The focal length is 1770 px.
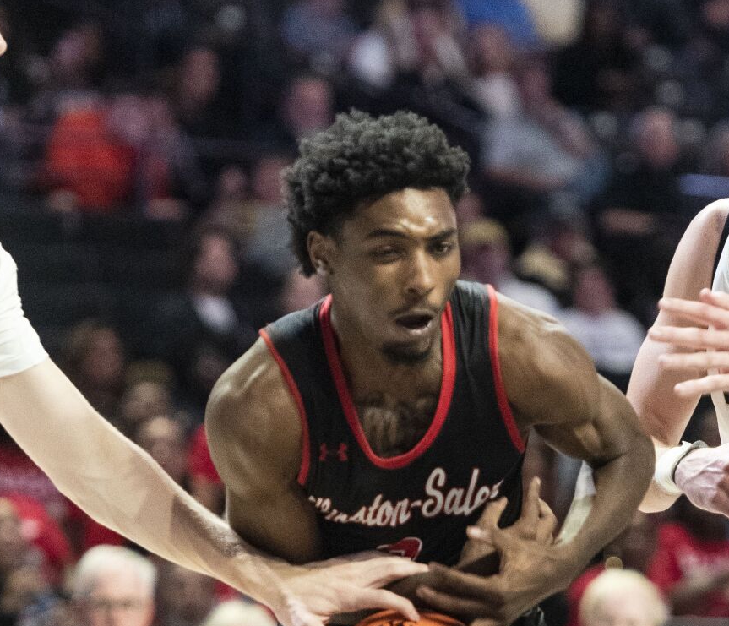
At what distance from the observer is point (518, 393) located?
392 cm

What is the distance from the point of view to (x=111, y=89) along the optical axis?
35.8 feet

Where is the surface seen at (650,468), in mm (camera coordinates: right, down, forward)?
(652, 355, 4045)

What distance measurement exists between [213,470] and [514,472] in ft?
13.9

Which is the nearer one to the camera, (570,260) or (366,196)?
(366,196)

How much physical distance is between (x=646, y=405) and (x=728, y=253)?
1.65 ft

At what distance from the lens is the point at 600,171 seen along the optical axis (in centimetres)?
1163

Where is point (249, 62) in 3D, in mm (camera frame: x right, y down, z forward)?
(-729, -1585, 11228)

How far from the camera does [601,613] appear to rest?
673 cm

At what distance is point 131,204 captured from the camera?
1054 centimetres

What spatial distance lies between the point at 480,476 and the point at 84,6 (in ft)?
27.0

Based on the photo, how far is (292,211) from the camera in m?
3.96

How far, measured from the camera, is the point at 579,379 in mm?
3909

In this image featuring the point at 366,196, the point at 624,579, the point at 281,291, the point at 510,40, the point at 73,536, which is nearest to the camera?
the point at 366,196

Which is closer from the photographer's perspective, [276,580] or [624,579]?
[276,580]

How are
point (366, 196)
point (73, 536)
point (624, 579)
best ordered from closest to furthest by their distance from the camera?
1. point (366, 196)
2. point (624, 579)
3. point (73, 536)

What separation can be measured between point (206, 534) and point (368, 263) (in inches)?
29.7

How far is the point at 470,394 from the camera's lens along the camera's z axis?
12.8 feet

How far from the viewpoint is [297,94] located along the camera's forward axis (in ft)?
35.0

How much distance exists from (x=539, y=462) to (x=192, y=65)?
4.08 meters

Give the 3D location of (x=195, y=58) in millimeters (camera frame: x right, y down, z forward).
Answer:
(-1041, -1566, 10919)

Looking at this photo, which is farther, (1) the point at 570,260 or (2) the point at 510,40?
(2) the point at 510,40

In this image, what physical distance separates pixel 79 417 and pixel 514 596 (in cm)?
110
